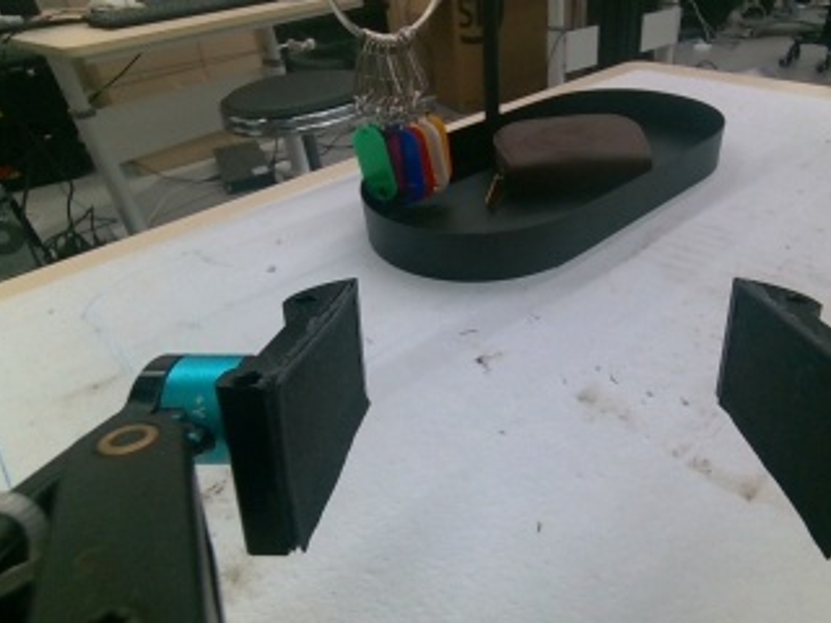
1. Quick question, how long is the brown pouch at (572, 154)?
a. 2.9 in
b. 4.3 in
b. 4.3 in
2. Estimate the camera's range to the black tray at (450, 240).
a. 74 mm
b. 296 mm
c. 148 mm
b. 296 mm
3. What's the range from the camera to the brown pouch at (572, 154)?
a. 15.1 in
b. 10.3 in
a. 15.1 in
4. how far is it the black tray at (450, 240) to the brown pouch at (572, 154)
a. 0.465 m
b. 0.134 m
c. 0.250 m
b. 0.134 m
